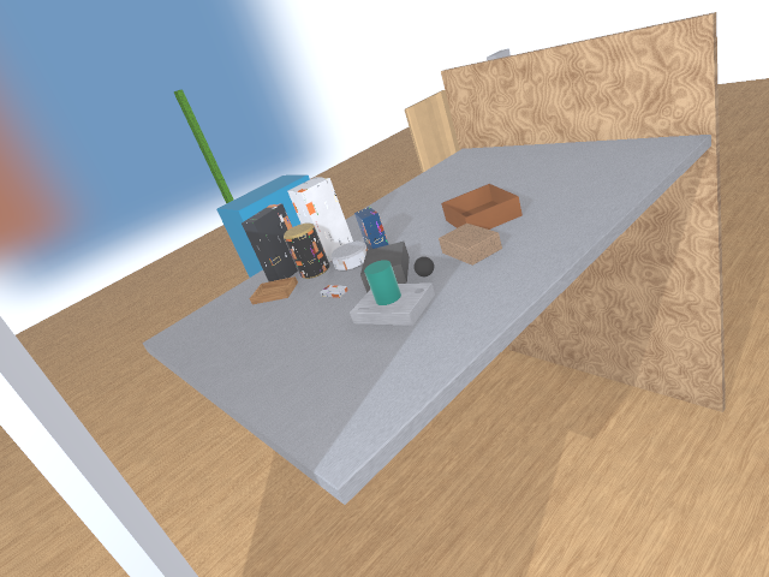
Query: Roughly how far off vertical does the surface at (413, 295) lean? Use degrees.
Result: 84
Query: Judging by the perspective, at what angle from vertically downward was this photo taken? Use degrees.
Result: 64
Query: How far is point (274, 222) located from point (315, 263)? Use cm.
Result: 14
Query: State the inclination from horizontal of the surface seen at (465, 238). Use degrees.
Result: 0
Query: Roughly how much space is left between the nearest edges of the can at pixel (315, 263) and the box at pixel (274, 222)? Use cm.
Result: 2
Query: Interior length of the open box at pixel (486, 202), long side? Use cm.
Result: 13
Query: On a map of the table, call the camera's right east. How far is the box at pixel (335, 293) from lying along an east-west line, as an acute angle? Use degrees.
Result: 35
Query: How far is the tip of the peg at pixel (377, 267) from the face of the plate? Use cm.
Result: 7
